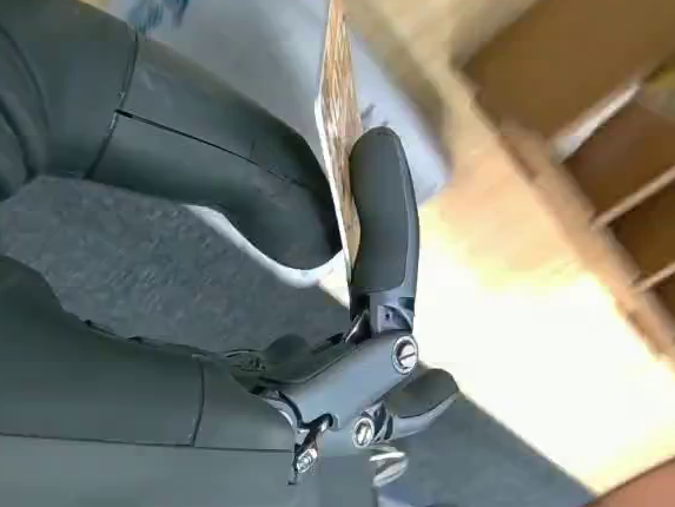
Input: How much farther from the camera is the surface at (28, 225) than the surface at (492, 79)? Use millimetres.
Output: 889
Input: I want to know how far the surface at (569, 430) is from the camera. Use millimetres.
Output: 393
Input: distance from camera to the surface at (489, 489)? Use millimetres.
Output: 2175
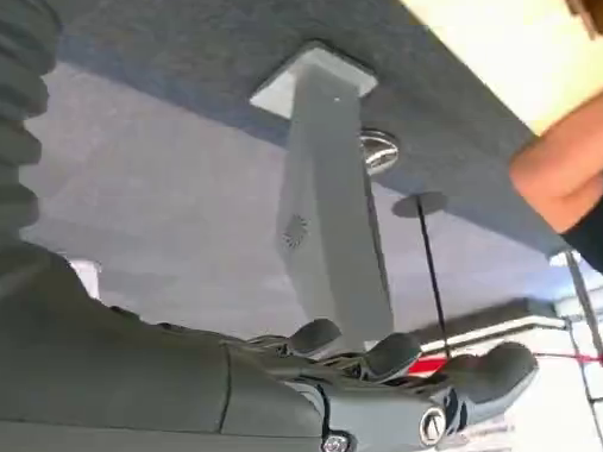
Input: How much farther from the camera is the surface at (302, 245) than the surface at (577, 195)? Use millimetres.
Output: 807
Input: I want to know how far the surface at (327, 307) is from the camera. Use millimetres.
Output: 1295
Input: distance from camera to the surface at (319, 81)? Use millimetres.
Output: 1588
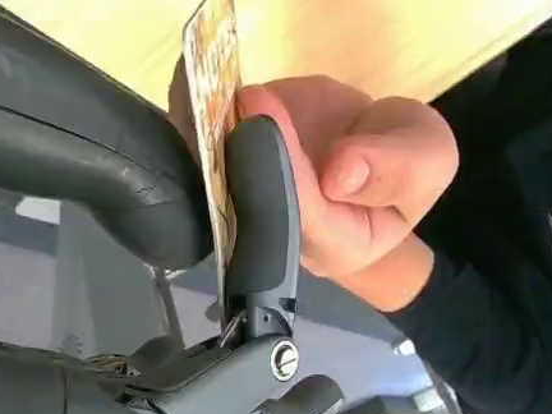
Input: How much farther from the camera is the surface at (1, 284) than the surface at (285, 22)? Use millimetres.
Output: 1512
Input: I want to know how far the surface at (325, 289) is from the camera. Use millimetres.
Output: 2673
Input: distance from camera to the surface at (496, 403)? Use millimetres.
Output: 616
